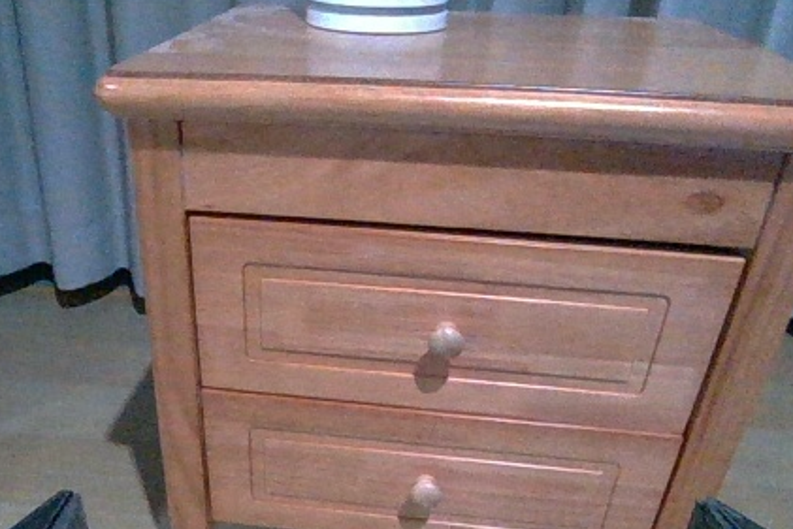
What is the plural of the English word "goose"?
The plural of "goose" is "geese".
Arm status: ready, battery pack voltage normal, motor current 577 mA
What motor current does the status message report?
577 mA
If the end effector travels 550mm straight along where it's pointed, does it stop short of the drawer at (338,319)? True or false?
false
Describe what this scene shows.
A small wooden cabinet with two visible drawers, each with a round knob, stands on a pale floor. The bottom of a white object rests on its top, and a long curtain hangs behind it. Two dark gripper tips poke in at the lower corners.
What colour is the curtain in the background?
The curtain is a greyish blue.
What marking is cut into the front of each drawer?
A grooved rectangular outline
